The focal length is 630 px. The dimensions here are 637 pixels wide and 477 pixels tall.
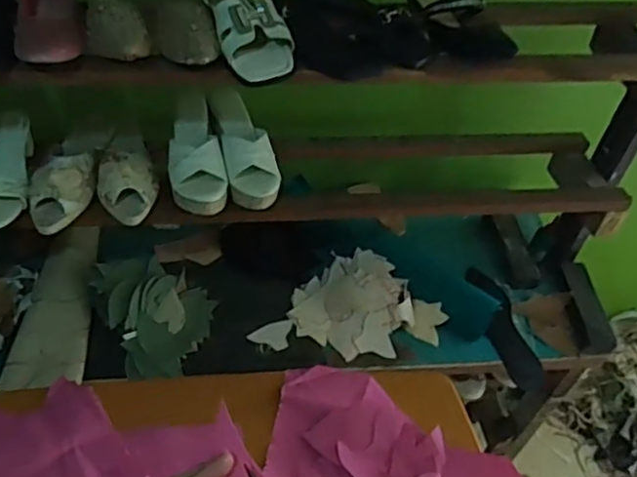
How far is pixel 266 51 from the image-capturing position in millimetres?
799

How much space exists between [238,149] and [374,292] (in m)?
0.355

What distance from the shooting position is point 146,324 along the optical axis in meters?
1.004

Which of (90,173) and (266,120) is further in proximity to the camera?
(266,120)

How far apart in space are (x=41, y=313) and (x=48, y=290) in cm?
4.5

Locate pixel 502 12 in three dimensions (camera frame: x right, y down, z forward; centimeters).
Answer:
(29.0, -35.9, 107.5)

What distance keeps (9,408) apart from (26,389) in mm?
59

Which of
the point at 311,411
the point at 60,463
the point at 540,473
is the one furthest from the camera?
the point at 540,473

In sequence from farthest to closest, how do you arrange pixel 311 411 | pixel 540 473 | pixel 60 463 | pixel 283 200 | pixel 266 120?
pixel 540 473 > pixel 266 120 > pixel 283 200 > pixel 311 411 > pixel 60 463

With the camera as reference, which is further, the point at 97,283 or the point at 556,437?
the point at 556,437

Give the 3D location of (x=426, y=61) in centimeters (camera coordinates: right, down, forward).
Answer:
(13.6, -22.7, 85.6)

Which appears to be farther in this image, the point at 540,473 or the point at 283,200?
the point at 540,473

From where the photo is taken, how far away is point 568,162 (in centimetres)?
117.7

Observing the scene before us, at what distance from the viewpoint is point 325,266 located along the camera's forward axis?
3.792 feet

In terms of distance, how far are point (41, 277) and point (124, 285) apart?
0.496 ft

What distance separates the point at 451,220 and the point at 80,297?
726 mm

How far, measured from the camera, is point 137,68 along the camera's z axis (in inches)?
30.26

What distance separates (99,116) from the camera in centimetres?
120.1

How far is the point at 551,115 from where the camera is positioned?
1183 mm

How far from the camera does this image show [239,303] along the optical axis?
109.8 cm

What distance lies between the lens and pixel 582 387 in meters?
1.752

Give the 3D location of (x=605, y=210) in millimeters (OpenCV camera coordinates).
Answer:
(459, -42, 1077)

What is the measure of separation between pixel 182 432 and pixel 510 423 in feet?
2.924
